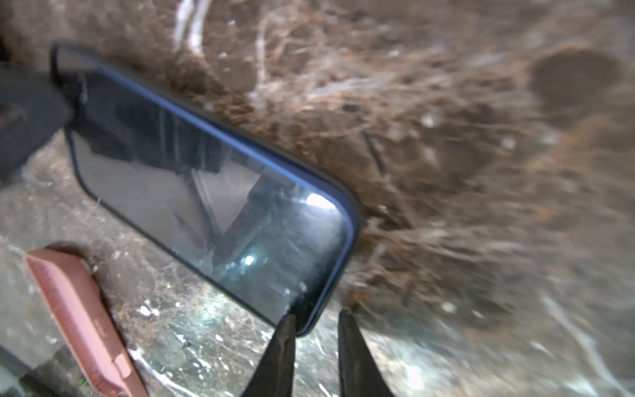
If the pink case @ (x=100, y=334) were slid to the phone @ (x=146, y=146), which way would it move in the image, down or up? Answer in JSON.
Answer: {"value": "up"}
which side of the image does the phone @ (x=146, y=146) need to move toward to line up with the gripper? Answer in JSON.
Answer: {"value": "right"}
Which way, closer to the camera or farther from it, must the pink case @ (x=100, y=334) be carried to arrive at the phone @ (x=146, y=146)? Answer in JSON.
Answer: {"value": "closer"}
The gripper won't move. Which way, right or left in this image, does the pink case @ (x=100, y=334) have to travel to get in line with it? Answer in JSON.
Answer: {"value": "right"}
